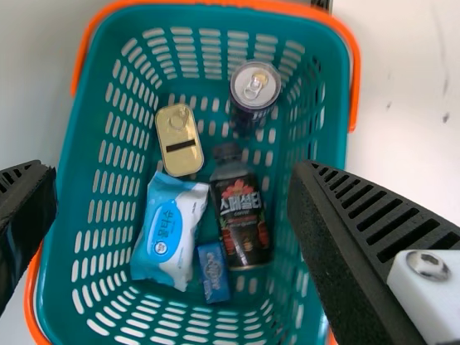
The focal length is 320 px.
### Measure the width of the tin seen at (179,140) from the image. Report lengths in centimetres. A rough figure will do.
6

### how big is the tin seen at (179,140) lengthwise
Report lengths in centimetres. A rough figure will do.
10

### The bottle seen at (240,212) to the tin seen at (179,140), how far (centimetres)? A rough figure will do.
13

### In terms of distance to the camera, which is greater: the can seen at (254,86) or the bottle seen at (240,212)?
bottle

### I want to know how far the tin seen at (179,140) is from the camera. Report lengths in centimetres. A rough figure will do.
46

